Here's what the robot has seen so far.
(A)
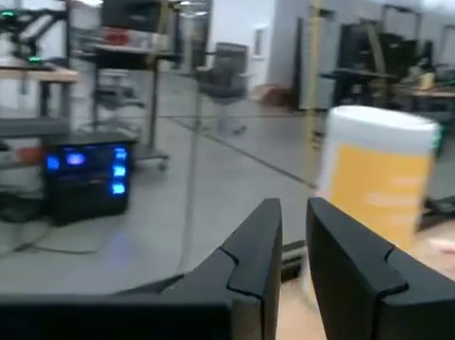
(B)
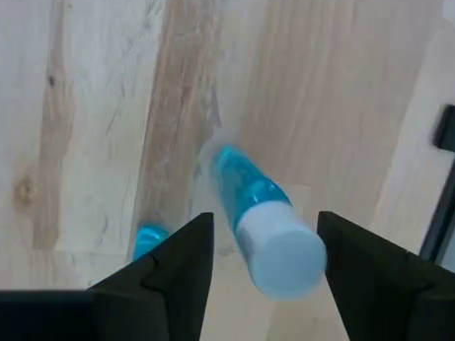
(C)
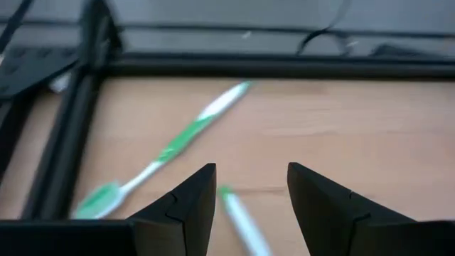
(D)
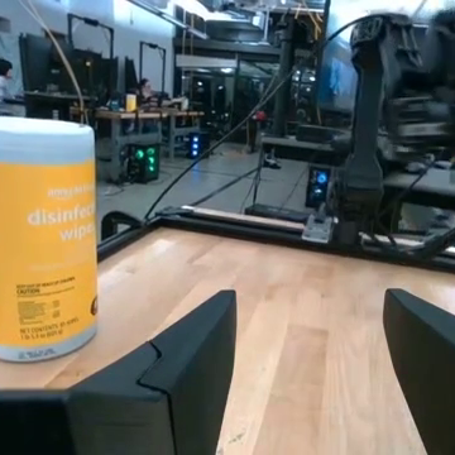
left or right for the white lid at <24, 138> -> left
